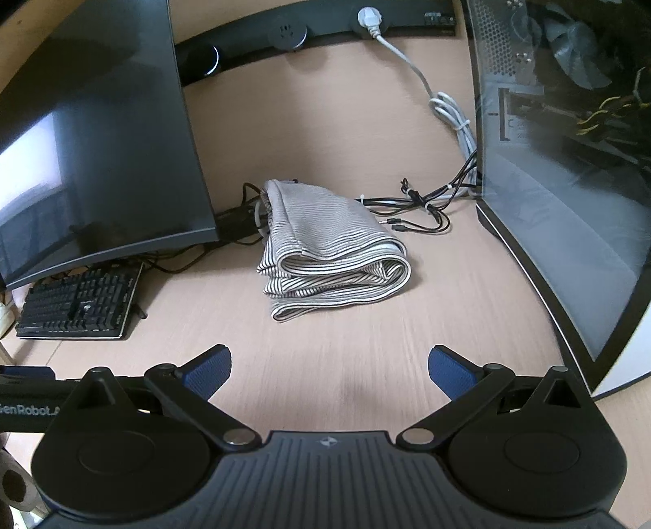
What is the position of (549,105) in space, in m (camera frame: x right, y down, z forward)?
(0.195, -0.155, 0.187)

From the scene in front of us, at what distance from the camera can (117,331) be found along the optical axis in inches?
13.64

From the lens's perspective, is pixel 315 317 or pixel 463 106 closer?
pixel 315 317

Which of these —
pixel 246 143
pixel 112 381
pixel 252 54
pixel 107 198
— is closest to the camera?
pixel 112 381

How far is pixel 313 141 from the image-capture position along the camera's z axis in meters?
0.472

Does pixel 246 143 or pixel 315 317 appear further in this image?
pixel 246 143

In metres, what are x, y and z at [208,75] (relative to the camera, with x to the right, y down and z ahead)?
(-0.205, -0.331, 0.383)

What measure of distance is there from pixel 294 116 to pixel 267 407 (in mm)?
431

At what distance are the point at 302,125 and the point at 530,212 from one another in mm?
369

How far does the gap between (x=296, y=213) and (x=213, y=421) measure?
1.078ft

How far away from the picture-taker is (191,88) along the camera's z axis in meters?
0.412

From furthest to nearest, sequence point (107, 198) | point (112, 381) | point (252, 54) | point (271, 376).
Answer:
point (252, 54), point (107, 198), point (271, 376), point (112, 381)

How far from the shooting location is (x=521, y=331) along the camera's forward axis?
264 millimetres

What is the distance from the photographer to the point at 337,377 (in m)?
0.263

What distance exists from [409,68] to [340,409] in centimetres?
47.5

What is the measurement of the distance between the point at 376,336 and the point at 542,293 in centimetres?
18.5

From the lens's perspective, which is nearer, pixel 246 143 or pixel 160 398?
pixel 160 398

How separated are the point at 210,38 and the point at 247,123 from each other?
0.173 metres

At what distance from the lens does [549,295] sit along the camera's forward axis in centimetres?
24.9

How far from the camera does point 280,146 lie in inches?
18.87

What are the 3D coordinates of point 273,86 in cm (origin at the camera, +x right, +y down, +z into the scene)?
(-9.8, -31.1, 41.7)

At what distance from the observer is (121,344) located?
34.8 cm

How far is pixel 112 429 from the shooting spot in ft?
0.157
